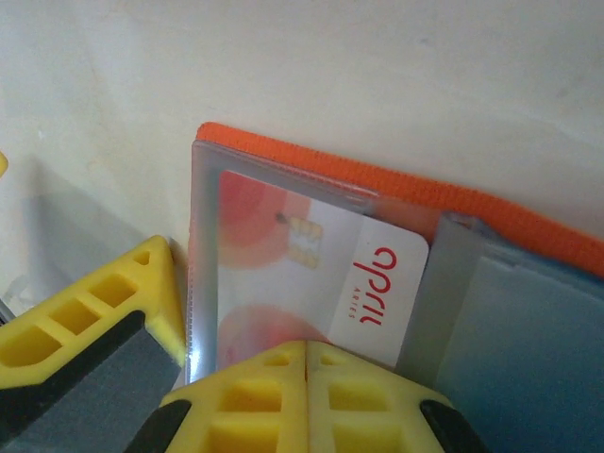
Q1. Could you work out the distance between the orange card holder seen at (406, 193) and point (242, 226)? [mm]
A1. 46

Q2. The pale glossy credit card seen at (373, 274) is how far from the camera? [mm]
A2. 81

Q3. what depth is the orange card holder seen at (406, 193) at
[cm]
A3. 7.4

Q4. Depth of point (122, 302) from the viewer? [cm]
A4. 10.8

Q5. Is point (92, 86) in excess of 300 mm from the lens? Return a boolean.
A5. false

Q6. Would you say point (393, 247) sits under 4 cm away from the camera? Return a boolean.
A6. false

